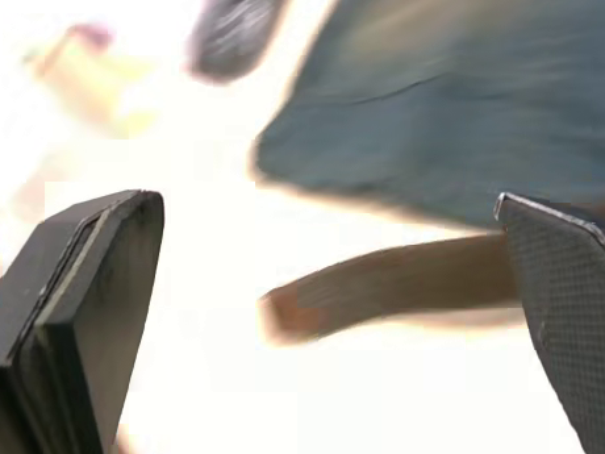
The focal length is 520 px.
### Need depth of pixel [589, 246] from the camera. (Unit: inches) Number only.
2.9

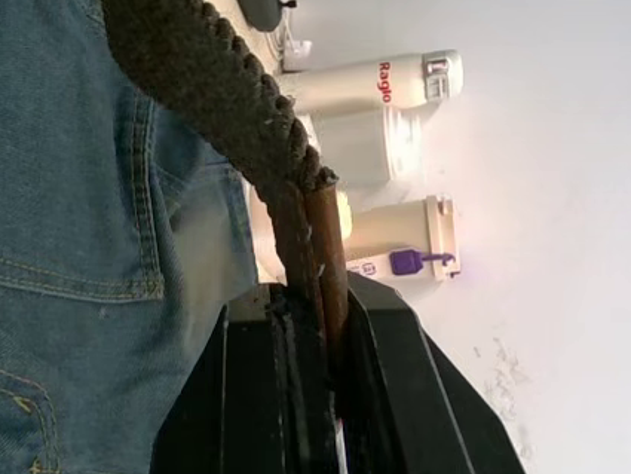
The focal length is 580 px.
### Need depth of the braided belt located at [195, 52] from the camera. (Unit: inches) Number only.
3.6

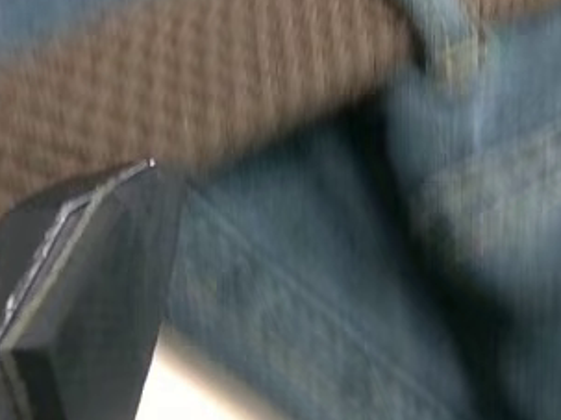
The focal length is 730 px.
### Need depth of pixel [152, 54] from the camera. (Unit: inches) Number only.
4.2

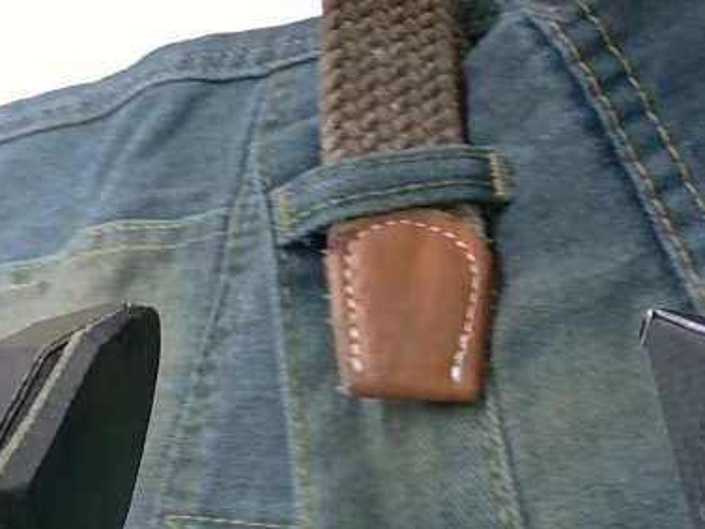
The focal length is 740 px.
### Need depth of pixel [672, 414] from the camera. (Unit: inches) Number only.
3.7

